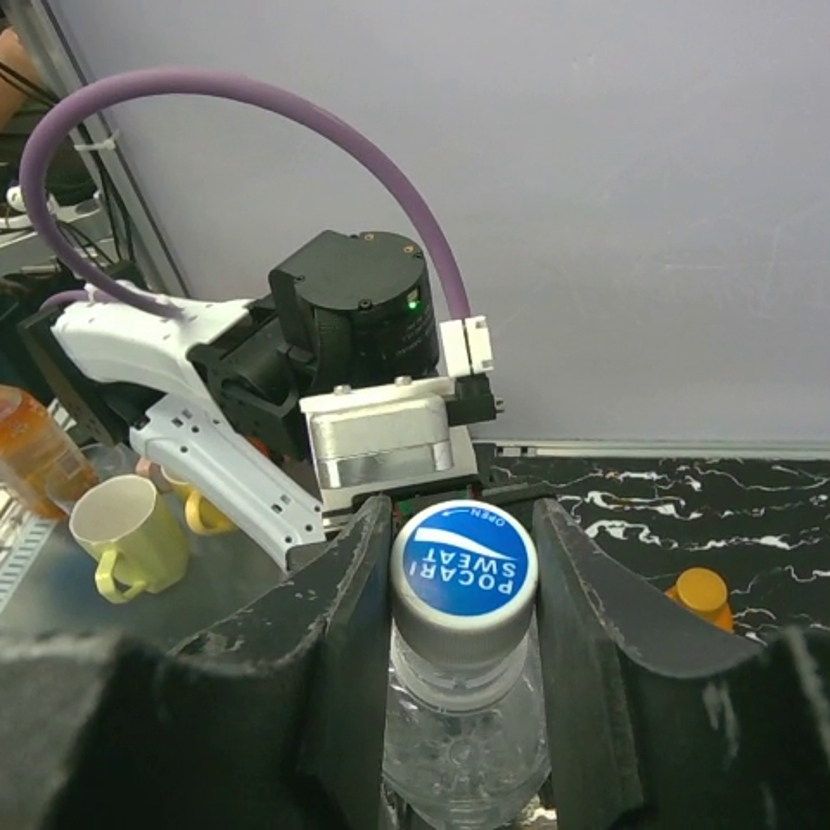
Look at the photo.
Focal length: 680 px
### If the photo were a map with north at the top, would the orange-coloured bottle near (6, 431) be south of the cap near (462, 557)?
No.

### Taking horizontal pixel position as a number rising toward the right, does the orange-coloured bottle near (6, 431) score higher than the cap near (462, 557)?
No.

### If the cap near (462, 557) and the pale mug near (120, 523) swapped places, on which side of the pale mug would the cap near (462, 557) then be in the image, left or right?
Left.

### With a depth crop keeping only points farther than some threshold, which of the cap near (462, 557) or the pale mug could be kept while the other is removed?
The pale mug.

### If the gripper always grabs whichever remaining object is closest to the camera, would it grab the cap near (462, 557) later than the pale mug?
No.

### If only a small patch of counter is free, is the cap near (462, 557) the better one to put there rather than the pale mug?
Yes.

